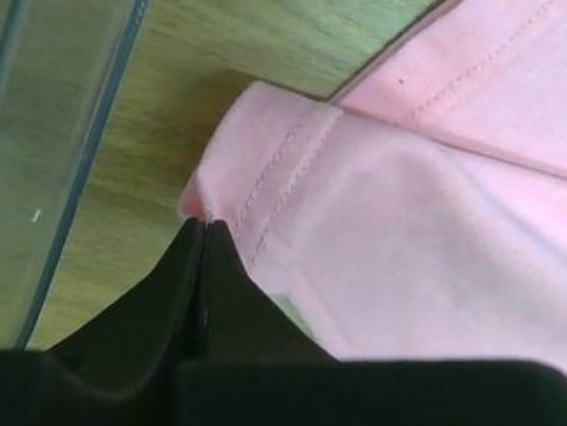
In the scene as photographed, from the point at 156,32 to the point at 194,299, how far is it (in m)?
0.088

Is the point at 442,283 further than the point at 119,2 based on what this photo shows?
Yes

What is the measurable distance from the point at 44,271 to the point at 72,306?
1.3cm

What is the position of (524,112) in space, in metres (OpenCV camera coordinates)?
(0.067, -0.028, 0.194)

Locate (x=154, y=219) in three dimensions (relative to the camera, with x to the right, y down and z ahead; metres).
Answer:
(-0.035, 0.002, 0.183)

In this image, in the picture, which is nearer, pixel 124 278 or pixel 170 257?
pixel 170 257

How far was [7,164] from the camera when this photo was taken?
0.170 metres

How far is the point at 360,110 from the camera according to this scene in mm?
185

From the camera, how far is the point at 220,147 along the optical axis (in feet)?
0.587

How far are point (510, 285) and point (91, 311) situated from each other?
123mm

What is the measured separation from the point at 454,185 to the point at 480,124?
0.018 meters

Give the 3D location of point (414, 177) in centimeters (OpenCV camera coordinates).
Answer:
(3.6, -1.0, 19.2)

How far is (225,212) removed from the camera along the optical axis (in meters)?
0.187

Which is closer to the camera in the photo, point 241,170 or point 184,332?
point 184,332

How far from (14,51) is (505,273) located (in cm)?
15.1

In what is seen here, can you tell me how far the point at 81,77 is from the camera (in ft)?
0.545

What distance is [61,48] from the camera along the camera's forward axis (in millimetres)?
163

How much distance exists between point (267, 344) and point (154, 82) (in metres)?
0.105

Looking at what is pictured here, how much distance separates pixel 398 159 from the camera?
18.9cm

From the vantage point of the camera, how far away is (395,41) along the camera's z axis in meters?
0.180

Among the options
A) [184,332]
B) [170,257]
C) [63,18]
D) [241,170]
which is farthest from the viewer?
[241,170]

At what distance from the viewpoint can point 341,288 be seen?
20.3cm

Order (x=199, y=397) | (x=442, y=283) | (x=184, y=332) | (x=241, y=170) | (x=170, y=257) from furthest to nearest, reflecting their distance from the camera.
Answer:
(x=442, y=283) > (x=241, y=170) > (x=170, y=257) > (x=184, y=332) > (x=199, y=397)
